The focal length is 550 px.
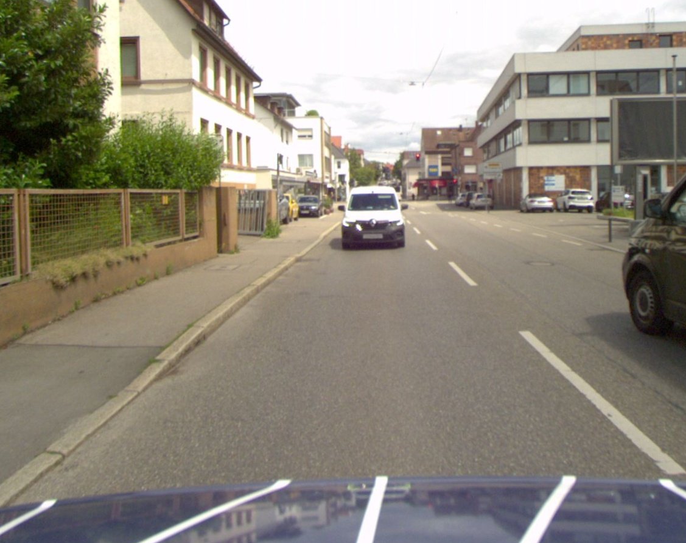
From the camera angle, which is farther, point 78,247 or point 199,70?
point 199,70

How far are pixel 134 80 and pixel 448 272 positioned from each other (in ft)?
48.5

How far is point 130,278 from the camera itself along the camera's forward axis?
847 centimetres

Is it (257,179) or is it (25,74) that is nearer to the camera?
(25,74)

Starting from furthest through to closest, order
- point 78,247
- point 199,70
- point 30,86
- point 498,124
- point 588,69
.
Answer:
point 498,124 → point 588,69 → point 199,70 → point 78,247 → point 30,86

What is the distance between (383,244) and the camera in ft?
49.4

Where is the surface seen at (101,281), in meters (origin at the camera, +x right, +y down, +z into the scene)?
(-3.14, 0.08, 7.64)

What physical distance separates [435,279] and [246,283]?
3480 mm

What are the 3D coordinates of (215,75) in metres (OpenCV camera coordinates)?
(-5.17, -8.08, 22.37)

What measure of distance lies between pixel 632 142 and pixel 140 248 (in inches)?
805

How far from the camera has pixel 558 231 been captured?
20.9m

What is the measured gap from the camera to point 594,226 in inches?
900

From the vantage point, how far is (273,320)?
7.77 meters

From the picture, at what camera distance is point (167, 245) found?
417 inches

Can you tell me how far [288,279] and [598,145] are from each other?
36612 millimetres

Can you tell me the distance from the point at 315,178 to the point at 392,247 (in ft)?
134

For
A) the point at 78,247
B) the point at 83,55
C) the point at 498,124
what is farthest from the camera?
the point at 498,124

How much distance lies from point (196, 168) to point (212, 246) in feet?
6.33

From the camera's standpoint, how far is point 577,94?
40.2m

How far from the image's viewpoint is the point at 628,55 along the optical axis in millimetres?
38593

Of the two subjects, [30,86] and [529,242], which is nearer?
[30,86]

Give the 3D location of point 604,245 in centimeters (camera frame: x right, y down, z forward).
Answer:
(774, -79, 1583)

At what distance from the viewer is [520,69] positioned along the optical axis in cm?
4006
